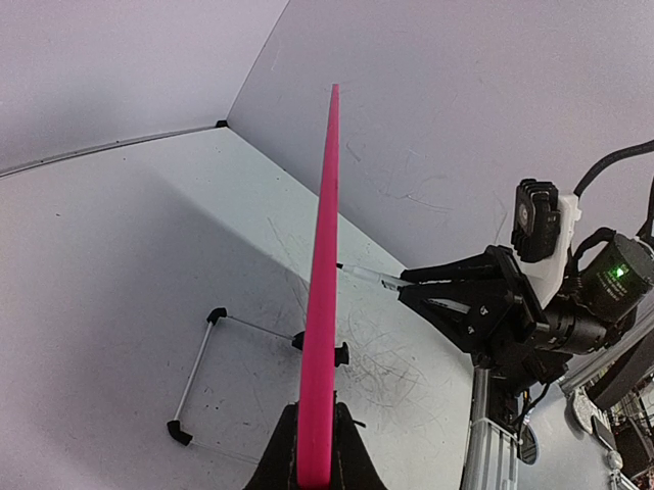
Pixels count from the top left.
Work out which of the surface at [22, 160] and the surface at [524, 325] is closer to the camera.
The surface at [524, 325].
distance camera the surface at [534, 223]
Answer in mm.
About 198mm.
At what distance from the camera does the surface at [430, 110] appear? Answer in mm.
About 606mm.
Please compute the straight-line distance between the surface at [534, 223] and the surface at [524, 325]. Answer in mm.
About 76mm.
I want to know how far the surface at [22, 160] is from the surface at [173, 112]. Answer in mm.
About 311mm.
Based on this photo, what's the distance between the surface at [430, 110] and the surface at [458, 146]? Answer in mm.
About 86mm.
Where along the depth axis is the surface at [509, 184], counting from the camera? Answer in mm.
About 589mm.
